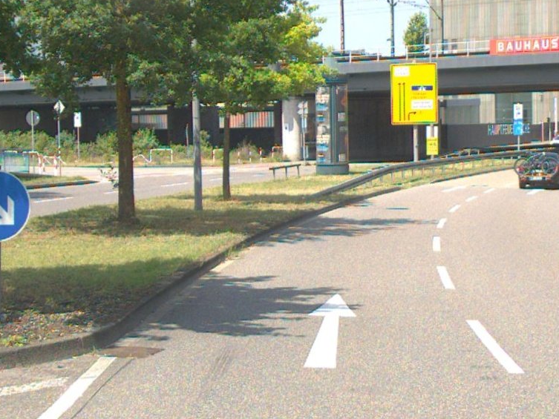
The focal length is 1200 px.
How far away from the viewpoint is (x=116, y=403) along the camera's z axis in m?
7.94

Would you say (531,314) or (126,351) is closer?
(126,351)

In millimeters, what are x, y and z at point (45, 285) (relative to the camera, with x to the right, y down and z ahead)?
(-2663, 830, 13819)

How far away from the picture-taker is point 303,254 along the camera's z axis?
19.4 meters

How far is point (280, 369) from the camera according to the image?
30.0 ft

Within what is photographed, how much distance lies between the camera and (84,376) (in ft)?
29.0

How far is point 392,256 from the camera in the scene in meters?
19.5

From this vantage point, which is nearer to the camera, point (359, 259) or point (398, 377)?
point (398, 377)

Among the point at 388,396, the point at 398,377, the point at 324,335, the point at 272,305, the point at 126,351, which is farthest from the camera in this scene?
the point at 272,305

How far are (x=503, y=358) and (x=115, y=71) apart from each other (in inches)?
593

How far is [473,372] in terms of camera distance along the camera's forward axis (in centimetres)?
917

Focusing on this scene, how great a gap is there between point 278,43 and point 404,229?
870cm

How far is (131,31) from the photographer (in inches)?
845

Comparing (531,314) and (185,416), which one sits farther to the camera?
(531,314)

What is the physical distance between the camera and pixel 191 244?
741 inches

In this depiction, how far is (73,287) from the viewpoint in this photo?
13.5 metres

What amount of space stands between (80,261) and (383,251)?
5.68 m

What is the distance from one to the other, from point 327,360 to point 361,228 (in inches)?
659

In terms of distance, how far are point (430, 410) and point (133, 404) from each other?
1941mm

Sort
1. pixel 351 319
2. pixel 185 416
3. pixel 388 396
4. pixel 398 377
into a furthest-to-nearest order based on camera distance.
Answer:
pixel 351 319 > pixel 398 377 > pixel 388 396 > pixel 185 416

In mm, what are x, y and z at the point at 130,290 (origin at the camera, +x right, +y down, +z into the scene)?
(-1621, 834, 13155)

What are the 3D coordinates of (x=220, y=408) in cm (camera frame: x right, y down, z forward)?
(-38, 123, 779)

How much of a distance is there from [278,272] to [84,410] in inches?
355
